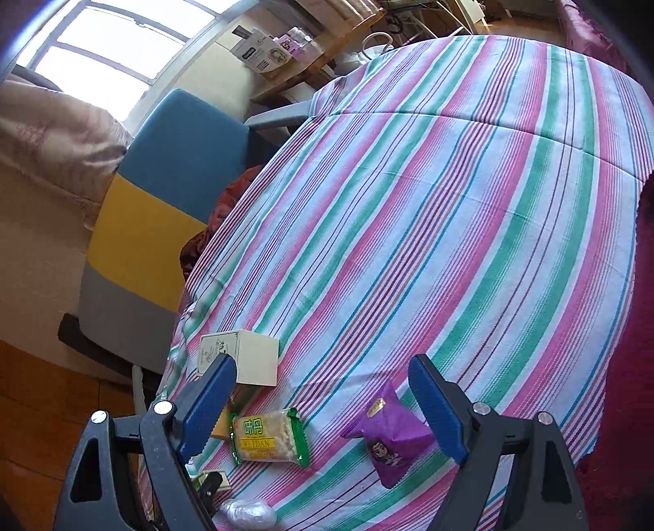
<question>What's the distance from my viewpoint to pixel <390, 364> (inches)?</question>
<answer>6.8 in</answer>
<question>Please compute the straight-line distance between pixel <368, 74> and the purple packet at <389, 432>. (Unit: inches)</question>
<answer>20.6 in</answer>
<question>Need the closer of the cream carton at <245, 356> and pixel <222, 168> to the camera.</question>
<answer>The cream carton at <245, 356></answer>
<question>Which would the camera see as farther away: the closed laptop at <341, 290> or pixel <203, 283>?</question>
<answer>Not in this picture</answer>
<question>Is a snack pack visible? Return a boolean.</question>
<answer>True</answer>
